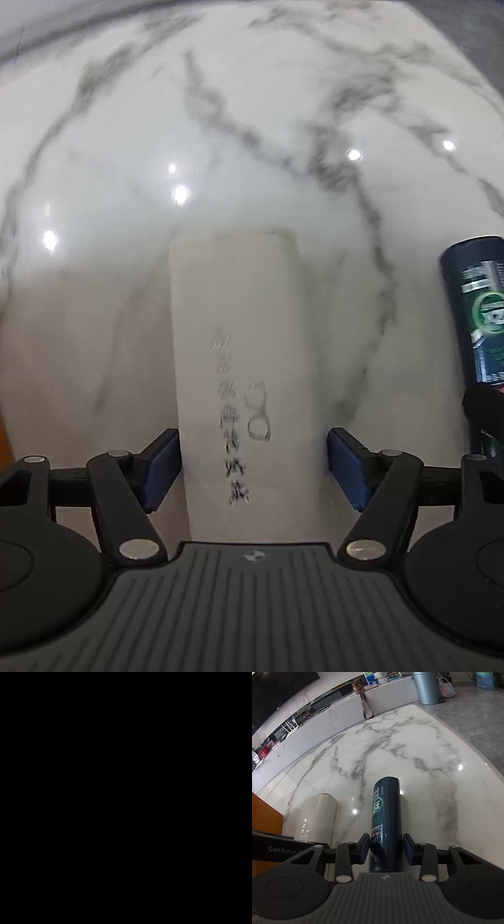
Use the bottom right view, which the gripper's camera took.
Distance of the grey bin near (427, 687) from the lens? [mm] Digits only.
1003
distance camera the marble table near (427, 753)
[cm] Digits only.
23
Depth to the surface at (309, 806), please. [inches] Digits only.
9
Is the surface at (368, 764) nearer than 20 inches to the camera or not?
Yep.
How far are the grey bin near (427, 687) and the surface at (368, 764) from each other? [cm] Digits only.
131
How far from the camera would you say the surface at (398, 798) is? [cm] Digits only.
15
